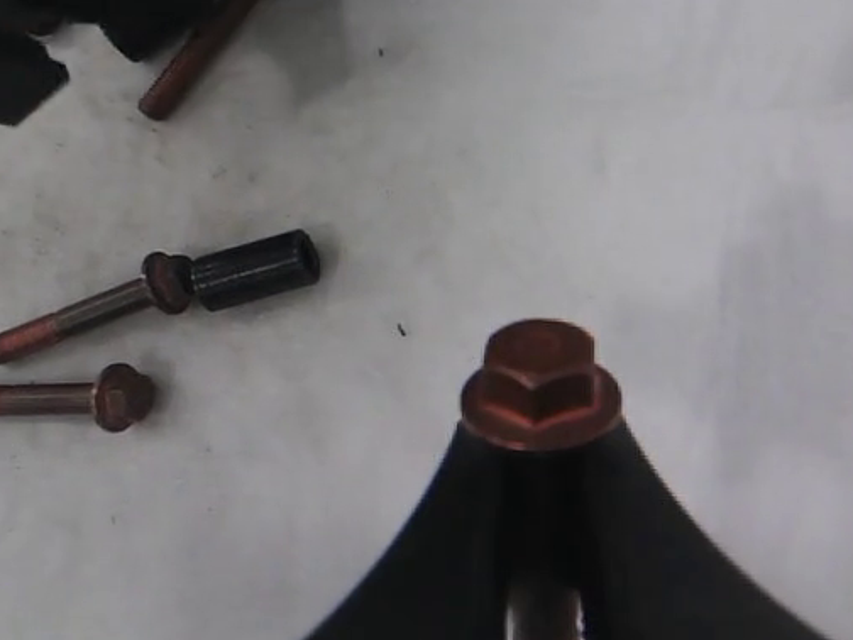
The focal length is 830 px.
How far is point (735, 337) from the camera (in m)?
0.24
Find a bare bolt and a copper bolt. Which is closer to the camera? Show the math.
Bare bolt: pixel (71, 398), depth ≈ 25.0 cm
Copper bolt: pixel (540, 383), depth ≈ 9.4 cm
Compare the depths: 9.4 < 25.0
Answer: copper bolt
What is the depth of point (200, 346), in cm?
26.1
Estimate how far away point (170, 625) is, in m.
0.24
